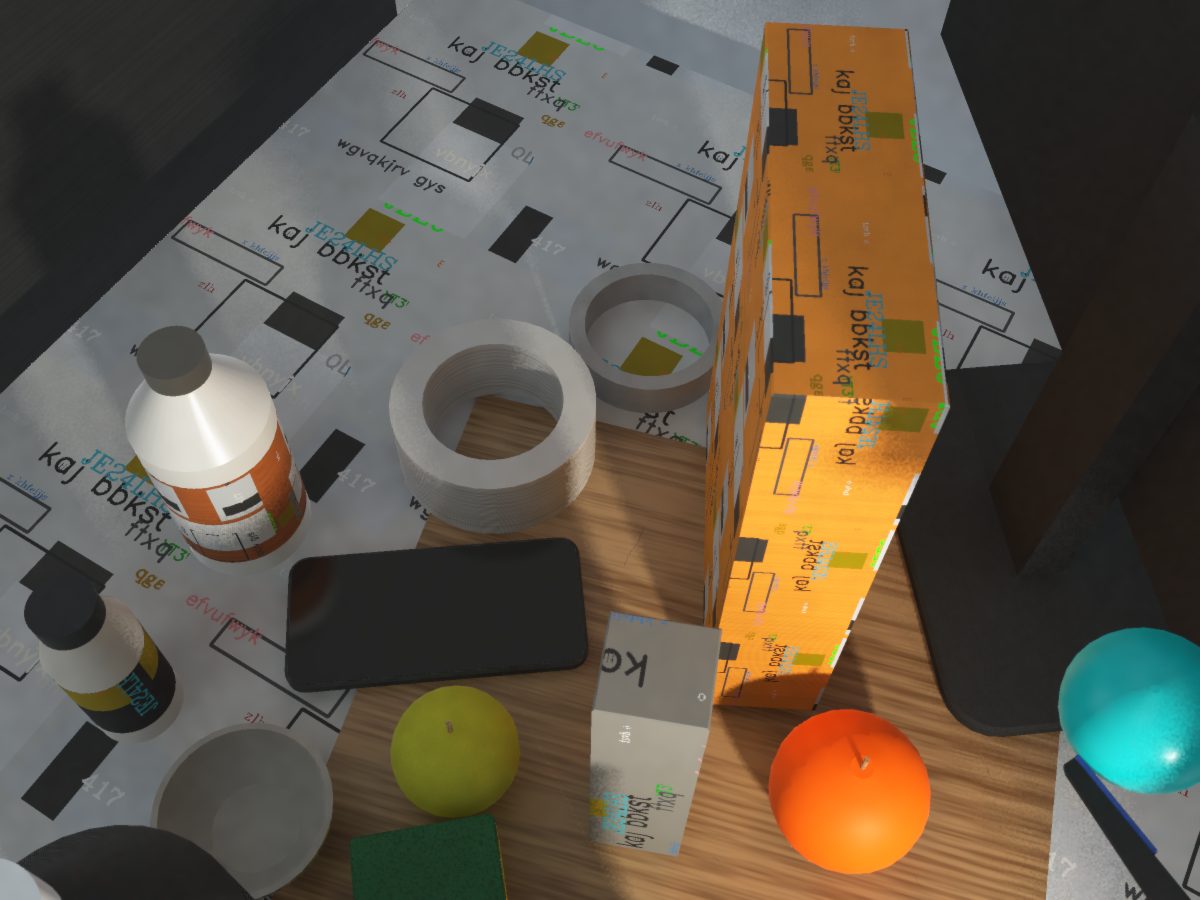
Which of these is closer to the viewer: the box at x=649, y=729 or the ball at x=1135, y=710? the ball
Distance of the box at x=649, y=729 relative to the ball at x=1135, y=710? 18.4 centimetres
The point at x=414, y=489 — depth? 67.5 centimetres
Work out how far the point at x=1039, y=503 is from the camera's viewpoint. 61.7 centimetres
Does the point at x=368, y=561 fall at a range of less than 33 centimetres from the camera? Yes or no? no
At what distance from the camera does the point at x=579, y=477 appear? 67.3 centimetres
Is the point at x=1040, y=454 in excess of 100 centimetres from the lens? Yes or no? no
